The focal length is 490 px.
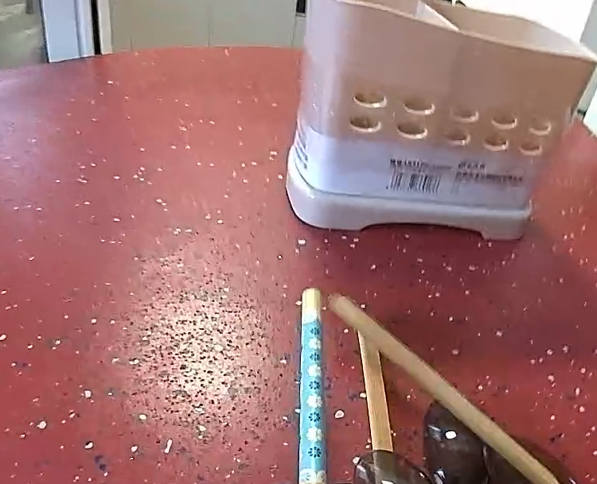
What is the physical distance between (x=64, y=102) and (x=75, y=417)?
0.34 m

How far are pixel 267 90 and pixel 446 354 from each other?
30.9 centimetres

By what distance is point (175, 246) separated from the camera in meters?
0.26

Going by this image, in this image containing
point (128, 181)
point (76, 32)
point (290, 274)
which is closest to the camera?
point (290, 274)

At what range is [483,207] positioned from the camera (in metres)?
0.28

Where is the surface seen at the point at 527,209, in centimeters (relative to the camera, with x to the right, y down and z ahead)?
(14.2, -2.7, 28.8)

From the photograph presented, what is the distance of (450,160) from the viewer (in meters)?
0.26

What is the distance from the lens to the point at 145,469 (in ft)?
0.54

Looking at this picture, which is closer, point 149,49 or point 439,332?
point 439,332

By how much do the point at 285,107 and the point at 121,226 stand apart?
0.646ft

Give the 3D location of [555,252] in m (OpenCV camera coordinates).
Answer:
(0.168, -0.001, 0.295)

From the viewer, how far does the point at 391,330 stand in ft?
0.75

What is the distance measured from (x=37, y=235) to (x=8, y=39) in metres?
0.62

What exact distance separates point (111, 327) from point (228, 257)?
0.07m

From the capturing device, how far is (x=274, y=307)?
0.764ft

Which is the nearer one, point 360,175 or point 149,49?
point 360,175

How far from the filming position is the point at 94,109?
0.40 meters

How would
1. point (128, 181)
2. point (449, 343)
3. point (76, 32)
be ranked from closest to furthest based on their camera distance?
1. point (449, 343)
2. point (128, 181)
3. point (76, 32)

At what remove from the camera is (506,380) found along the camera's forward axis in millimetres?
210

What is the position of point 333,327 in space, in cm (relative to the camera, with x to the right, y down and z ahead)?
(1.6, 4.0, 22.6)

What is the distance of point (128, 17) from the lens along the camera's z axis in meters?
1.86

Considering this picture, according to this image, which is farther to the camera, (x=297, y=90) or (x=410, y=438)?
(x=297, y=90)

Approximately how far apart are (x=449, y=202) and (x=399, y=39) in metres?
0.11
